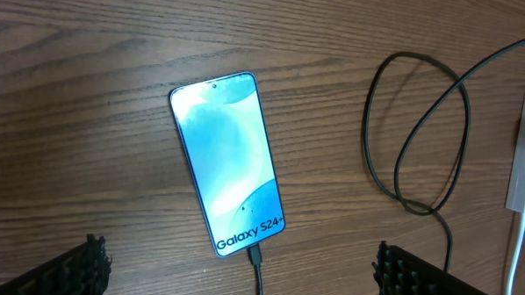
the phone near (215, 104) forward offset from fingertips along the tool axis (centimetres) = 16.1
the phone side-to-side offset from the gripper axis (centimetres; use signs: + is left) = 2.4
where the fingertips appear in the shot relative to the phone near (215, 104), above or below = below
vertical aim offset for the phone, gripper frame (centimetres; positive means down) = -0.6
